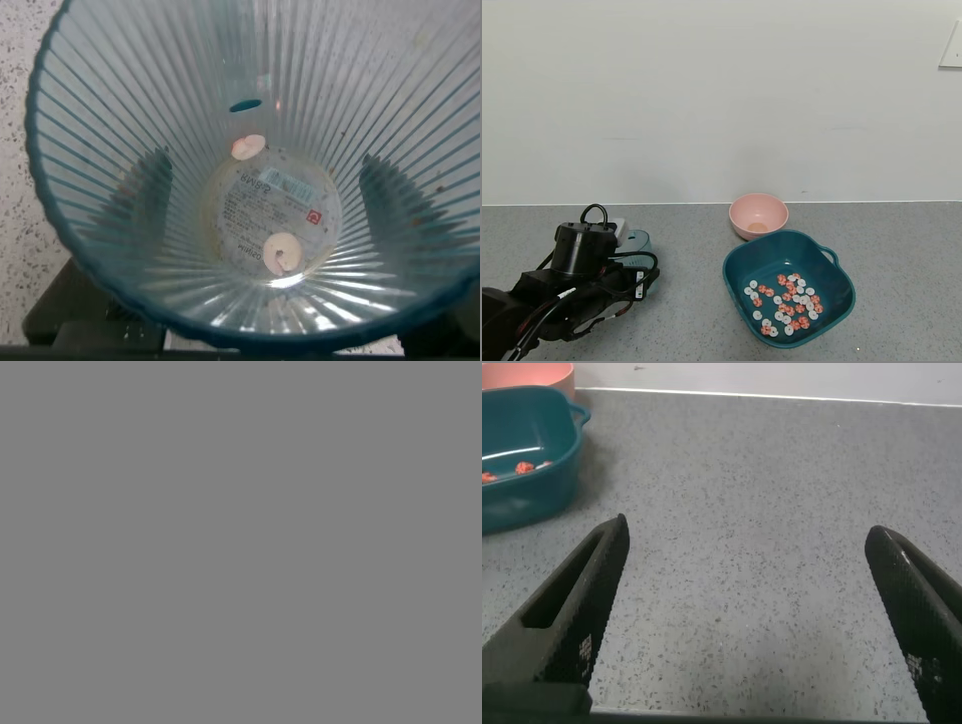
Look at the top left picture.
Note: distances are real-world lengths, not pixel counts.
Measured point to point, the spot at (23, 46) and the spot at (3, 103) are 41 millimeters apart.
The camera is separated from the spot at (3, 103) by 206 millimeters.
A straight line from the spot at (20, 236) to the spot at (7, 239) would be 8 millimeters long.
From the lens, the spot at (23, 46) is about 211 millimeters away.
In camera coordinates, the spot at (7, 239) has a depth of 194 millimeters.
